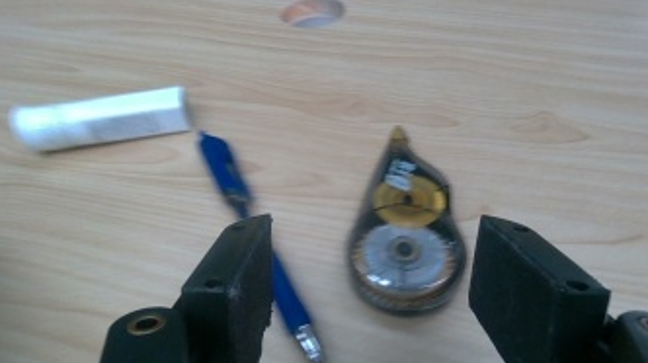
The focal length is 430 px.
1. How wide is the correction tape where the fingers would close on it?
0.046 metres
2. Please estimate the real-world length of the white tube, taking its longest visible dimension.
0.092 metres
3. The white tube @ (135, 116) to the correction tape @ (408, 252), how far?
0.168 metres
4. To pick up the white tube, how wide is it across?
0.023 metres
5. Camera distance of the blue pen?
0.222 metres
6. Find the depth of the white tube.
0.232 metres
